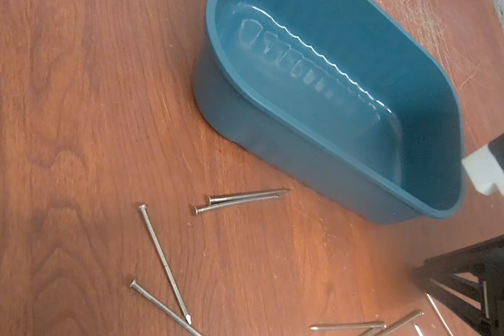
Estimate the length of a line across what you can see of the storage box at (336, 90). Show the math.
True size ≈ 17.1 cm
Endpoints: (287, 174), (384, 10)
Size in the image = √((384 − 287)² + (174 − 10)²) = 191 px
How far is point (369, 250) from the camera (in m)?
0.298
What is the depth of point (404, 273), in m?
0.313
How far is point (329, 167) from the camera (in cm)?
24.3
